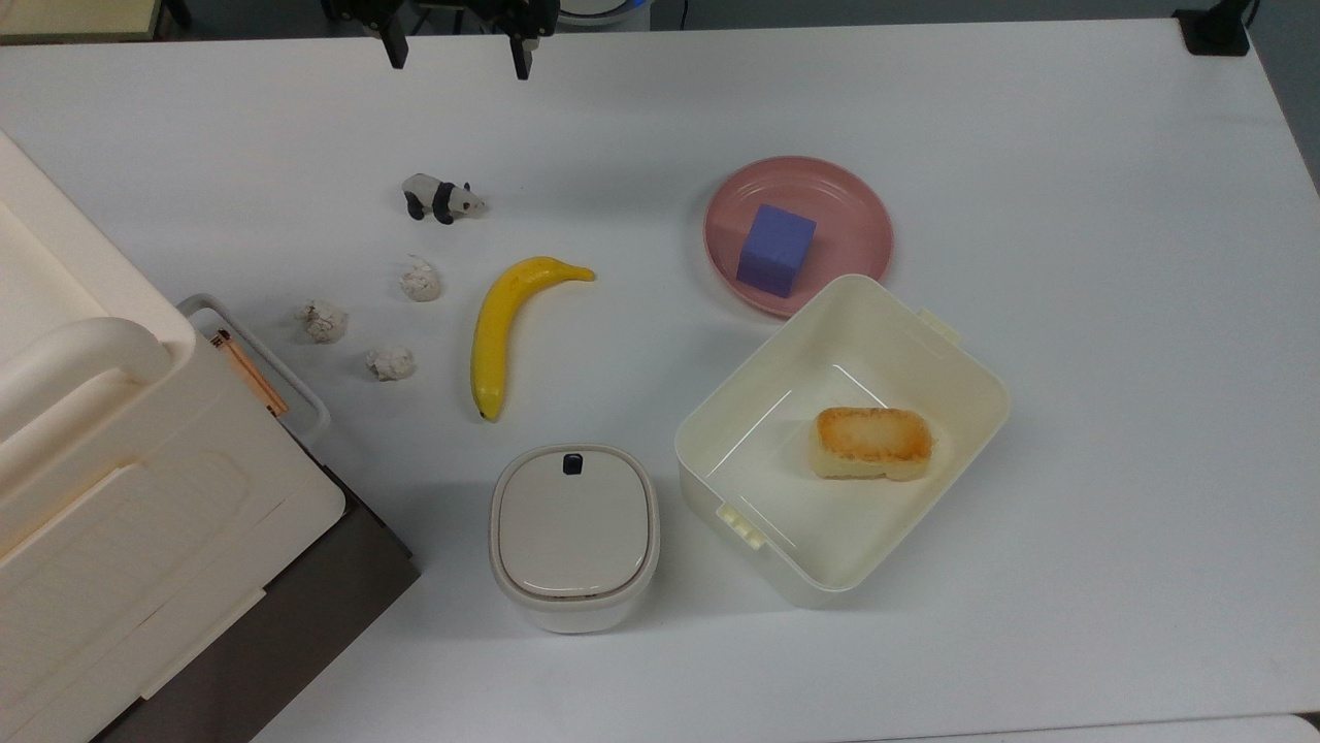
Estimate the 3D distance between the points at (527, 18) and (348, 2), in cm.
11.9
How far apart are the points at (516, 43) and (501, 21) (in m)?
0.021
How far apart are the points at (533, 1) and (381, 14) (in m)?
0.110
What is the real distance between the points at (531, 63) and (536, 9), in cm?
5.6
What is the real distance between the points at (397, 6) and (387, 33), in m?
0.036
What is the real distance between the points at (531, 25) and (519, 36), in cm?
1.4
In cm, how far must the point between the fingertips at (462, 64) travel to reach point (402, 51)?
4.3
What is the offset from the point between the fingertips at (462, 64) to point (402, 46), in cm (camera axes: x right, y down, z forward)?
-4.2, -1.1, -0.6
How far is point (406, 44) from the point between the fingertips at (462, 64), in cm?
4.4
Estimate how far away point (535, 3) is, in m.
0.590
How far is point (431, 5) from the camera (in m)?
0.605
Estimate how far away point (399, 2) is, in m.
0.599
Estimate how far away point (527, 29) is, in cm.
61.8
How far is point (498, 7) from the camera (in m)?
0.602
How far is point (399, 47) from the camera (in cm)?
65.6
